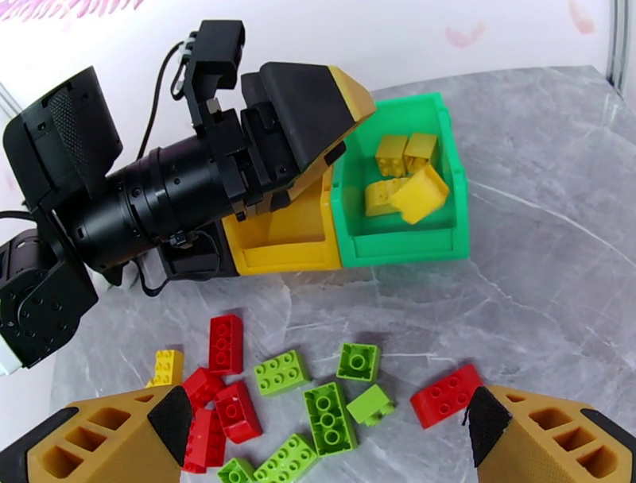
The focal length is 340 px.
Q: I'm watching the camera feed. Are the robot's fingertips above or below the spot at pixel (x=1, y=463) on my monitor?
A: above
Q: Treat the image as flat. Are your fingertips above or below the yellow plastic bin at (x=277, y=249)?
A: below
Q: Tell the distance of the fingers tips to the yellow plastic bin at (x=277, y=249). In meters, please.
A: 0.259 m
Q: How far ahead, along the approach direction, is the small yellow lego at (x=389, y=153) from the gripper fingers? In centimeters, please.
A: 31.5 cm
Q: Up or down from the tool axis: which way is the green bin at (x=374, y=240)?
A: down
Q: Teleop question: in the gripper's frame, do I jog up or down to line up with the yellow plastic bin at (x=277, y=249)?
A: down
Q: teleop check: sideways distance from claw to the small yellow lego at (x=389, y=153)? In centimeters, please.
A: 6.8 cm right
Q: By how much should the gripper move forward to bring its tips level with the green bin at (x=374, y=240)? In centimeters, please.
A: 21.4 cm
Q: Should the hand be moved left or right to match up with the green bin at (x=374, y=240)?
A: right
